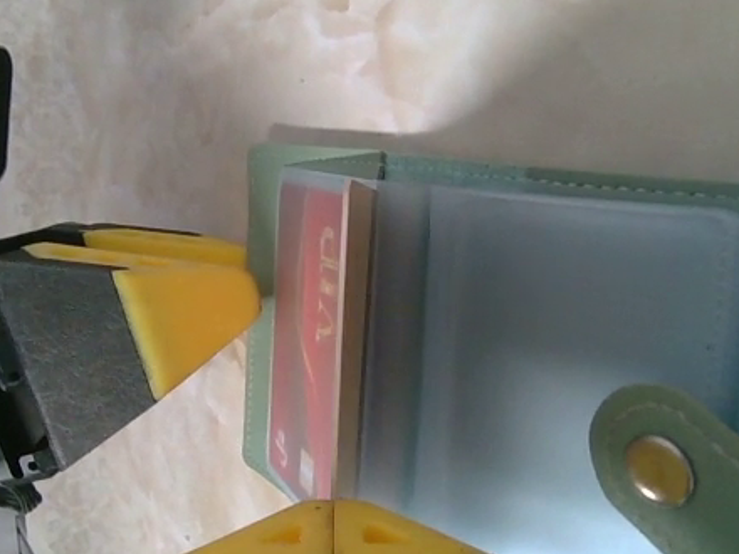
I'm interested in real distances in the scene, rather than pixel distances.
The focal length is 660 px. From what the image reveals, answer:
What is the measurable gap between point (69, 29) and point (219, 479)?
26.7 cm

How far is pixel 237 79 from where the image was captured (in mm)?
218

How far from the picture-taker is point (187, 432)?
0.282 m

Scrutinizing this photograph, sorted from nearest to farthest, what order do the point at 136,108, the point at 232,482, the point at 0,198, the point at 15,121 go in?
1. the point at 232,482
2. the point at 136,108
3. the point at 15,121
4. the point at 0,198

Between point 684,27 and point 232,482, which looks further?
point 232,482

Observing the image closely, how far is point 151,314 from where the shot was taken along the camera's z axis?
0.540 ft

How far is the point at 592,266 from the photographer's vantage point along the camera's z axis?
0.377 feet

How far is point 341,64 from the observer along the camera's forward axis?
173 mm

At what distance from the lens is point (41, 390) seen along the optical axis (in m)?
0.167

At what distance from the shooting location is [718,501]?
0.090m

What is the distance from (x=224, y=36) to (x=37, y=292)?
0.110 m

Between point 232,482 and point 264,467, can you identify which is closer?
point 264,467

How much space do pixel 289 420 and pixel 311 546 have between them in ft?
0.365

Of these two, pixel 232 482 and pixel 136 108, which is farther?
pixel 136 108

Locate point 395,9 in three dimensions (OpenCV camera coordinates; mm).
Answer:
(6, -62, 155)

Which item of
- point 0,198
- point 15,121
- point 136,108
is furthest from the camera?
point 0,198

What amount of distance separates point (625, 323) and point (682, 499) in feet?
0.095

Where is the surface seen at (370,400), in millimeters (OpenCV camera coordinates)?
(0, 31, 164)

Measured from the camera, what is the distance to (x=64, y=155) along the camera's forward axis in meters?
0.396

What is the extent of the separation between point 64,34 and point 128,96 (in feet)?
0.378

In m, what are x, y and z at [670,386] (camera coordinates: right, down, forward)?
(0.047, 0.017, 0.106)

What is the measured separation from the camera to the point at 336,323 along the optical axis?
16.1 cm

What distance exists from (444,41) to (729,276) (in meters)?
0.078
